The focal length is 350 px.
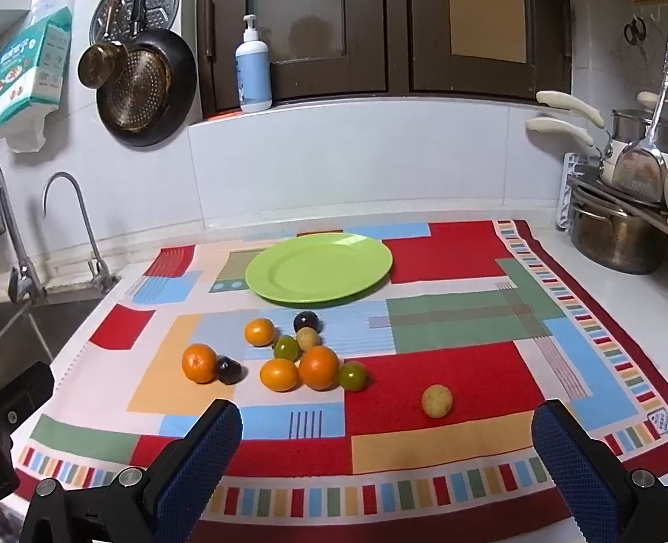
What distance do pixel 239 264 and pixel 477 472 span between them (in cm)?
49.2

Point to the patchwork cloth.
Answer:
[439, 372]

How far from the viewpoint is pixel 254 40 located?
1.709 feet

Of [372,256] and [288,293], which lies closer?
[288,293]

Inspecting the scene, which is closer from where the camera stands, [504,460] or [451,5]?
[504,460]

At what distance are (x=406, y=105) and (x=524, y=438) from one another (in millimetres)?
536

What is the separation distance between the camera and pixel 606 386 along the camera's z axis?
264 millimetres

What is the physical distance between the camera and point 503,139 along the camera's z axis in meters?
0.570

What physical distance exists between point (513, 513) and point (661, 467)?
15.0 centimetres

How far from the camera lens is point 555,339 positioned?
340mm

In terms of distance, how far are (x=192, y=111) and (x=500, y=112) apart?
57.0 centimetres

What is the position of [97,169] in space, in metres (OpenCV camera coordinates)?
(-0.509, -0.222, 0.607)

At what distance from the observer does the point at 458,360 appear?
33.8cm

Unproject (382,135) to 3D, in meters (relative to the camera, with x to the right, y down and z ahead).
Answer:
(0.079, -0.240, 0.584)

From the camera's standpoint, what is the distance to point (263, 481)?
0.240m

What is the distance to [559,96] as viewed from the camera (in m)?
0.457

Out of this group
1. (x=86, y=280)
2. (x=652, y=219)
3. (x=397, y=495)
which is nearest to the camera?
(x=397, y=495)

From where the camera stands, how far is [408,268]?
20.60 inches
